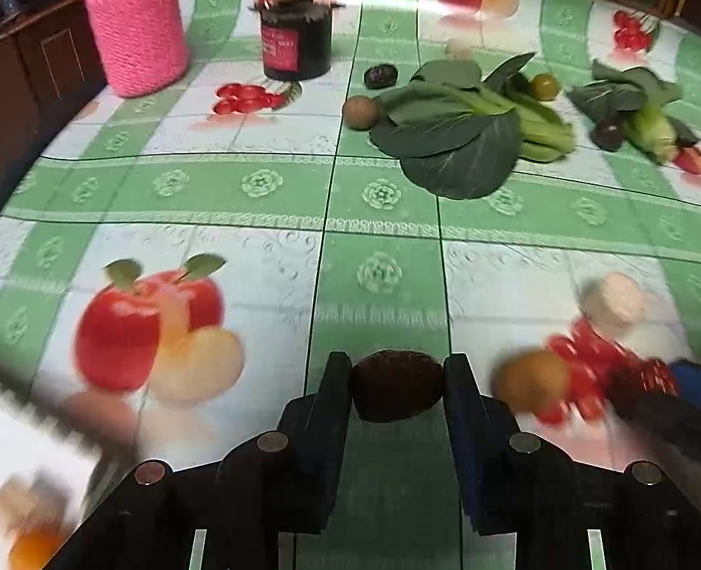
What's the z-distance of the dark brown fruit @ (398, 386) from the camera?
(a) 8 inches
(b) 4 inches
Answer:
b
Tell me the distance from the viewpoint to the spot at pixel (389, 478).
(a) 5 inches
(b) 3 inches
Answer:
a
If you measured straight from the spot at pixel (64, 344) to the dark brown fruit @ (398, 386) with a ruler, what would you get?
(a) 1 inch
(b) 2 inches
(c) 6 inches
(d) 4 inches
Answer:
c
